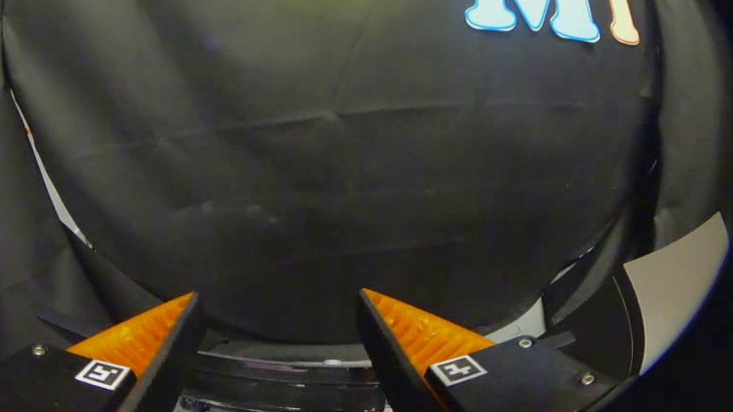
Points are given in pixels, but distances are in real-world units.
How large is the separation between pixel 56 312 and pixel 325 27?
0.845 m

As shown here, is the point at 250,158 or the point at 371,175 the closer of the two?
the point at 250,158

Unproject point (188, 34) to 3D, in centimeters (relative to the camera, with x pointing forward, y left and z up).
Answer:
(39.0, 27.9, 32.5)

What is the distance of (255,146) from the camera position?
1.812ft

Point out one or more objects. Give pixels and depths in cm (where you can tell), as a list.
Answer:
- black cloth wall [286, 173]: 60.2 cm
- washing machine [281, 386]
- pale panel [680, 280]

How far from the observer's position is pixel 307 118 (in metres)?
0.551

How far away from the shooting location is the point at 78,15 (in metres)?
0.257

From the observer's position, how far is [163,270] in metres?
0.615

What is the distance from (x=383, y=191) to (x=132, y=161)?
19.98 inches

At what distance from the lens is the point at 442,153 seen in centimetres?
65.3

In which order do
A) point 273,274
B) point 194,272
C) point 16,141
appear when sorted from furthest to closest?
point 273,274
point 194,272
point 16,141

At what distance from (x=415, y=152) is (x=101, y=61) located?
0.626 m

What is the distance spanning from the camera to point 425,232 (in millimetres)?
759

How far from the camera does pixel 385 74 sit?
0.540 m

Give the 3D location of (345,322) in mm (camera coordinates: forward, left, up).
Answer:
(905, 45, -404)

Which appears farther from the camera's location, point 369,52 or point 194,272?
point 194,272

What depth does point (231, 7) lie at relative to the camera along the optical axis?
0.392 meters

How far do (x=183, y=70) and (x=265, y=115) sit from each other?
0.177 meters
